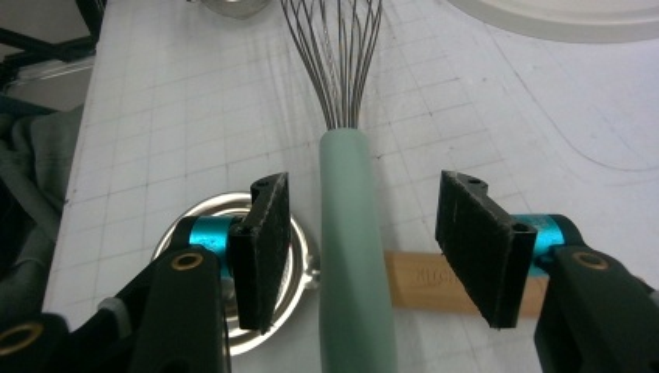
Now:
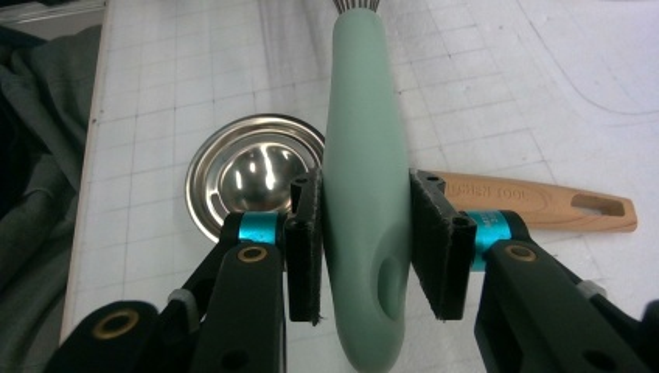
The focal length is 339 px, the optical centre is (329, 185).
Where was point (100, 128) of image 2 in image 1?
[71, 209]
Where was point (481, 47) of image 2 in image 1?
[463, 102]
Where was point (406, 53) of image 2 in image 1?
[384, 113]
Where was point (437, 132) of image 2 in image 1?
[419, 201]
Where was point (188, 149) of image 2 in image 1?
[158, 230]
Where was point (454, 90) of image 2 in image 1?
[437, 152]
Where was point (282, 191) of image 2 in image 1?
hidden
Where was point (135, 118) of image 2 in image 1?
[107, 197]
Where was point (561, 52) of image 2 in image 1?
[551, 103]
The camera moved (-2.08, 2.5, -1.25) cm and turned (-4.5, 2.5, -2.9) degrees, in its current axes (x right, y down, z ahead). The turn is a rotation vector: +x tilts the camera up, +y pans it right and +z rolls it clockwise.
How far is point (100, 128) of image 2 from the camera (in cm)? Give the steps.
Same point in image 1: (71, 209)
Lens distortion: small
Without the rotation = (71, 209) rotated by (4.5, -2.5, 2.9) degrees = (47, 169)
Disparity in x = 47 − 100 = -53 px
Pixels from centre = 47 − 329 = -282 px
Depth = (focal length × move right − pixels from centre × move ahead) / disparity = (339 × (-2.08) − (-282) × (-1.25)) / (-53) = (-705.12 − 352.5) / (-53) = -1057.62 / (-53) = 20.0 cm
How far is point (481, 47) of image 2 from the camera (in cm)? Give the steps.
Same point in image 1: (463, 102)
Lens distortion: small
Without the rotation = (463, 102) rotated by (4.5, -2.5, 2.9) degrees = (454, 81)
Disparity in y = 81 − 47 = 34 px
Pixels from centre = 81 − 185 = -104 px
Depth = (focal length × move down − pixels from centre × move ahead) / disparity = (339 × 2.5 − (-104) × (-1.25)) / 34 = (847.5 − 130) / 34 = 717.5 / 34 = 21.1 cm
